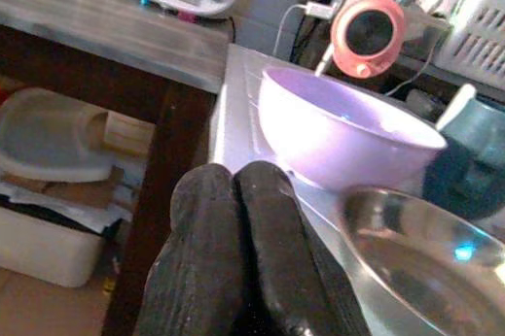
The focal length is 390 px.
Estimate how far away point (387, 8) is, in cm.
71.5
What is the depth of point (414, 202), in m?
0.25
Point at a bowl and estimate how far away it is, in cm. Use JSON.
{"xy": [339, 129], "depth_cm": 24.8}
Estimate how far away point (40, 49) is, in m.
0.49
